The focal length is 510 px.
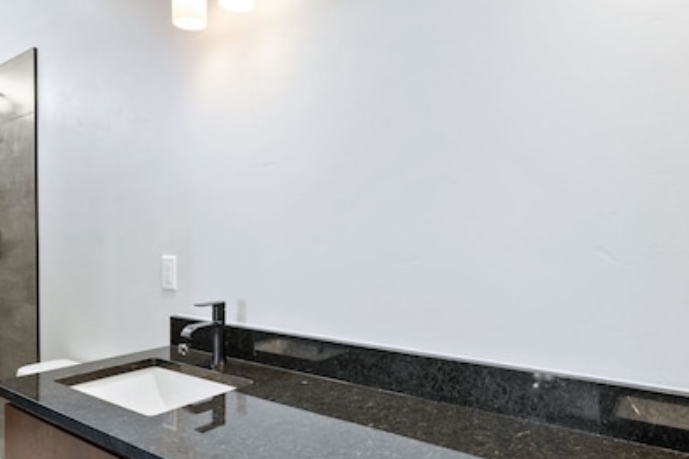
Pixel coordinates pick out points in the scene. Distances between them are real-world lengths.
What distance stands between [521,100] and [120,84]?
147 cm

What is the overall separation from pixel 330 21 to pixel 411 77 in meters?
0.29

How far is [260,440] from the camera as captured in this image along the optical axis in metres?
0.89

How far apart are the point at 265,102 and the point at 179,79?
1.34 ft

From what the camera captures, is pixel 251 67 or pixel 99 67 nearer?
pixel 251 67

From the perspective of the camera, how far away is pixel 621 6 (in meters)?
0.96

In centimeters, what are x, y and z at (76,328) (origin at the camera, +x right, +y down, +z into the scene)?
(-109, 40, 205)

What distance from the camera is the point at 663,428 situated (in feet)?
2.86

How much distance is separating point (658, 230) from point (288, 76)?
3.13ft

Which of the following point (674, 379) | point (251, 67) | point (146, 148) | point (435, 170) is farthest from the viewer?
point (146, 148)

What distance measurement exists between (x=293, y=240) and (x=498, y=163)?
0.58m

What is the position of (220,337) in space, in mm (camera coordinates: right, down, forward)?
(-351, 304, 1430)

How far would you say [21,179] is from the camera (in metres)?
2.35

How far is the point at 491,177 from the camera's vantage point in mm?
1086

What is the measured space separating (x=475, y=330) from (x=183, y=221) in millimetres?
1016

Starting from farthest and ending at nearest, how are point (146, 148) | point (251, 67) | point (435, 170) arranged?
point (146, 148) > point (251, 67) > point (435, 170)

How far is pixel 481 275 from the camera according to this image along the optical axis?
110 centimetres

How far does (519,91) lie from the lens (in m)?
1.06

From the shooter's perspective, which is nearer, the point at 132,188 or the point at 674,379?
the point at 674,379

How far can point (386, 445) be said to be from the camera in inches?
34.4

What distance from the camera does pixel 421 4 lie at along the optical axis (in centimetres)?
118

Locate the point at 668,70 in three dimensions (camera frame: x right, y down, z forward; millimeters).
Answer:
(560, -273, 913)

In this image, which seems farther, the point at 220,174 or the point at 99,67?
the point at 99,67
